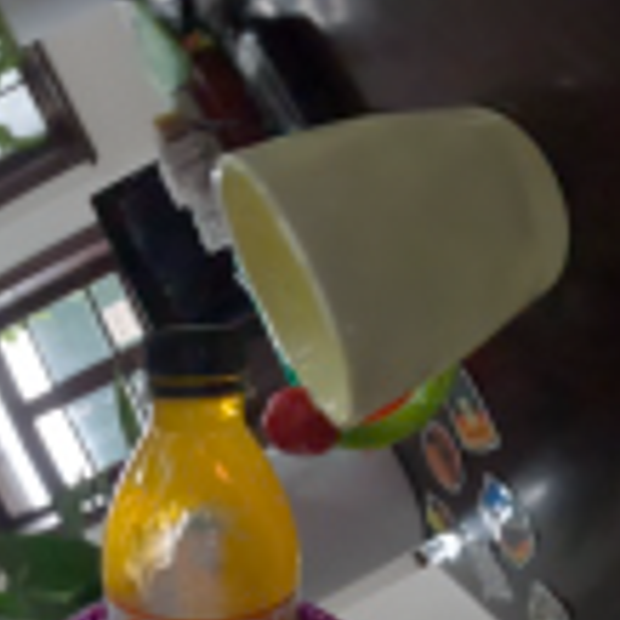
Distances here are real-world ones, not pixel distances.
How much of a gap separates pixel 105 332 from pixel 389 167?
364.5 cm

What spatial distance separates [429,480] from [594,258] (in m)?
0.307

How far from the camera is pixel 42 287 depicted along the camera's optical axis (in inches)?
128.08

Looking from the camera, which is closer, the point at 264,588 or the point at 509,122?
the point at 264,588

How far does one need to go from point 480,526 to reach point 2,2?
684 mm

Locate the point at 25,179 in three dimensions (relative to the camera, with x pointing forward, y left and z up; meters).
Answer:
(2.923, 1.859, 0.982)

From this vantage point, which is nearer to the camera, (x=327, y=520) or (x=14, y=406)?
(x=327, y=520)

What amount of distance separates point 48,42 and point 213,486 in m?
3.507

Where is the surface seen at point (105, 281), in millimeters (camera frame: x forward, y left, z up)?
(3471, 1493, 248)

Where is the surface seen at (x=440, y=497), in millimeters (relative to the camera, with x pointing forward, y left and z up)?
(393, -117, -152)

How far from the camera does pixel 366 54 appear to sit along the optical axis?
0.220m

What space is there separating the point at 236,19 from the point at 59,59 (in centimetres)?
317.6

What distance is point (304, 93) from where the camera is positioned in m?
0.298

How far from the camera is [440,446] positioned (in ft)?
1.176

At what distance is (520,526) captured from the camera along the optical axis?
26.7cm

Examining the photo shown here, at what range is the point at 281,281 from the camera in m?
0.203

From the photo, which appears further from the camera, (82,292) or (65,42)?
(82,292)

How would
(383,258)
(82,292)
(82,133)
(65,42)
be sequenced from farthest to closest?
(82,292)
(82,133)
(65,42)
(383,258)

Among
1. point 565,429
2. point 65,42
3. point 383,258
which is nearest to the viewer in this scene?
point 383,258

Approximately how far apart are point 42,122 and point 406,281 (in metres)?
3.587

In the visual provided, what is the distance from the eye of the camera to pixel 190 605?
84 mm

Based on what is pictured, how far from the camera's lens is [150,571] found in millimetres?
85

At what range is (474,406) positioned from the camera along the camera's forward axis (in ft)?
0.922
